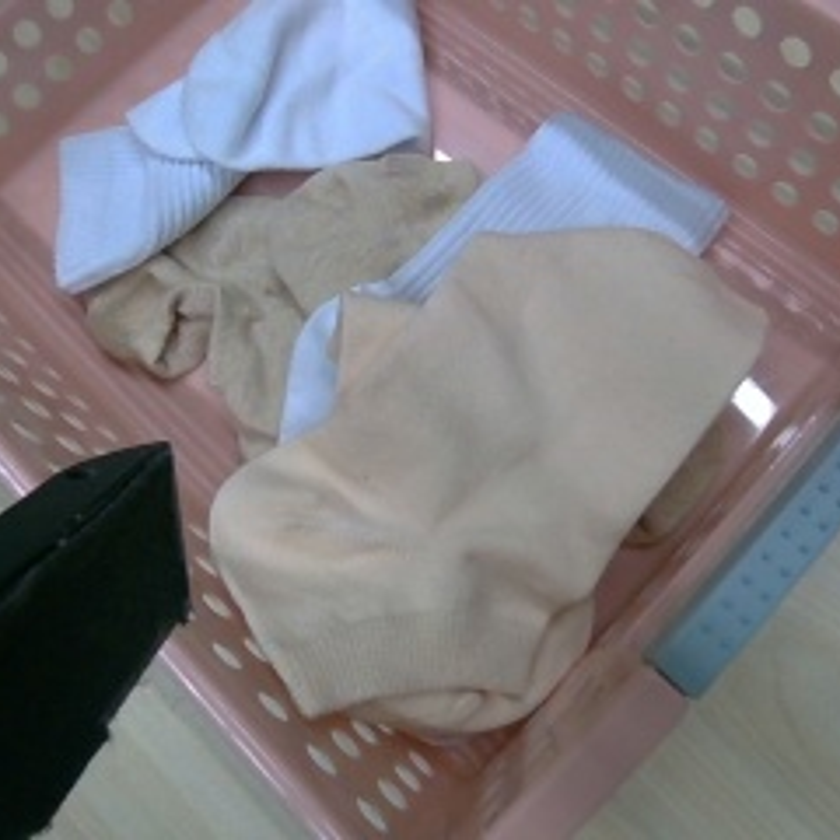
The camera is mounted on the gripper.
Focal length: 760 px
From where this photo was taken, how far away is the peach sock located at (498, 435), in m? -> The peach sock located at (498, 435) sits about 0.208m away.
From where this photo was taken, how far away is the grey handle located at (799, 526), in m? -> The grey handle located at (799, 526) sits about 0.146m away.
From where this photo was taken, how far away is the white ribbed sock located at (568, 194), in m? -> The white ribbed sock located at (568, 194) sits about 0.249m away.
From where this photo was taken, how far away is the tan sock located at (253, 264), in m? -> The tan sock located at (253, 264) sits about 0.256m away.
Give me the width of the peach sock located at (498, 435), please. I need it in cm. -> The peach sock located at (498, 435): about 8.4cm.
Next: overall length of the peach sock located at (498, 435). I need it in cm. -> It's 14.6cm long.
